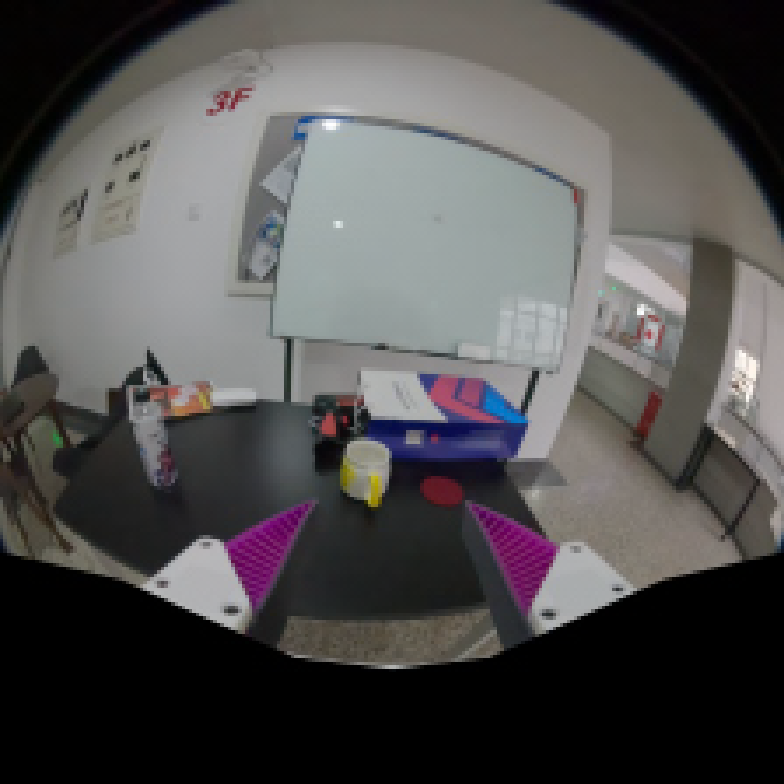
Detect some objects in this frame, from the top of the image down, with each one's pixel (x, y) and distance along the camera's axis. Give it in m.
- white paper sheet: [281, 180]; 1.129 m
- whiteboard: [393, 236]; 0.988 m
- gray bulletin board: [246, 253]; 1.261 m
- white paper sheet: [260, 260]; 1.288 m
- white paper sheet: [386, 393]; 0.794 m
- red fire extinguisher box: [649, 411]; 2.800 m
- blue cardboard box: [418, 418]; 0.671 m
- white cylinder: [148, 428]; 0.376 m
- yellow and white mug: [365, 467]; 0.506 m
- red round coaster: [446, 491]; 0.593 m

